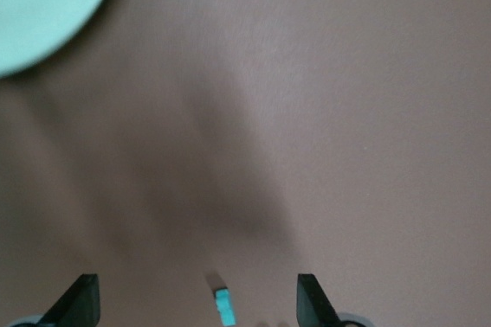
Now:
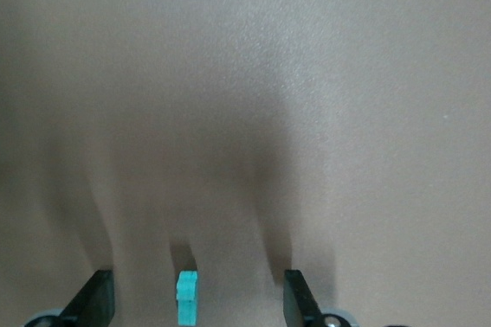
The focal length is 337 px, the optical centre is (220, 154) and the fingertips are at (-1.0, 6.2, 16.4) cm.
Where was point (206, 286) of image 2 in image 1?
[236, 296]
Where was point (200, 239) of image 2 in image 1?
[224, 267]
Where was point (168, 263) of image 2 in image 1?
[206, 288]
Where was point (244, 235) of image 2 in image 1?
[256, 256]
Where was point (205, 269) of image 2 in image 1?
[233, 286]
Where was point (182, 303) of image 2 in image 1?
[222, 312]
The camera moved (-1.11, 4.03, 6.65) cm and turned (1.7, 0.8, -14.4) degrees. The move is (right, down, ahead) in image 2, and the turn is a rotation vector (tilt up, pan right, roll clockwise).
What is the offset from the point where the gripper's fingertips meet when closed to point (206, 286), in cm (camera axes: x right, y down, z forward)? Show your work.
Same point in image 1: (236, 296)
Lens distortion: small
With the camera's turn undone = (236, 296) rotated by (-1.7, -0.8, 14.4) degrees = (194, 307)
Parallax in y = 307 - 286 = 21 px
Pixels from centre = 307 - 154 = 153 px
Depth = (focal length · move down - pixels from centre · move ahead) / parallax = (337 · 4.03 - 153 · 6.65) / 21 = (1358.11 - 1017.45) / 21 = 340.66 / 21 = 16.2 cm
Right of the camera = (x - centre x) · depth / focal length = (206 - 220) · 16.2 / 337 = -0.7 cm
Down from the camera = (y - centre y) · depth / focal length = (286 - 154) · 16.2 / 337 = 6.3 cm
Offset = (right, down, depth) - fingertips = (-0.7, 6.3, 16.2) - (-1.0, 6.2, 16.4) = (0.3, 0.1, -0.2) cm
If I closed now, would that point be between the fingertips? yes
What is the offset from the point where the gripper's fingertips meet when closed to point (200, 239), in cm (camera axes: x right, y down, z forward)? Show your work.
Same point in image 1: (224, 267)
Lens distortion: small
With the camera's turn undone = (224, 267) rotated by (-1.7, -0.8, 14.4) degrees = (190, 275)
Parallax in y = 275 - 239 = 36 px
Pixels from centre = 275 - 154 = 121 px
Depth = (focal length · move down - pixels from centre · move ahead) / parallax = (337 · 4.03 - 121 · 6.65) / 36 = (1358.11 - 804.65) / 36 = 553.46 / 36 = 15.4 cm
Right of the camera = (x - centre x) · depth / focal length = (200 - 220) · 15.4 / 337 = -0.9 cm
Down from the camera = (y - centre y) · depth / focal length = (239 - 154) · 15.4 / 337 = 3.9 cm
Offset = (right, down, depth) - fingertips = (-0.9, 3.9, 15.4) - (-1.0, 6.2, 16.4) = (0.1, -2.3, -1.0) cm
If I closed now, would that point be between the fingertips? no
